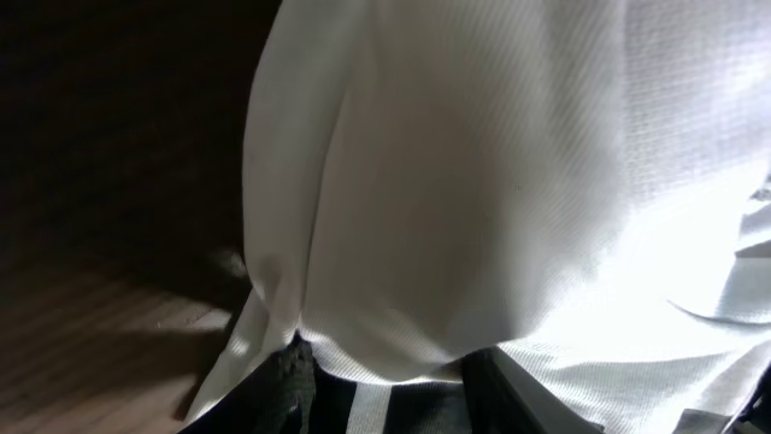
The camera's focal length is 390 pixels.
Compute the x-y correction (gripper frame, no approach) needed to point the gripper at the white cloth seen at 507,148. You'd move 25 millimetres right and 50 millimetres up.
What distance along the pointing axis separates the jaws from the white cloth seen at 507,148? About 5 millimetres along the axis.
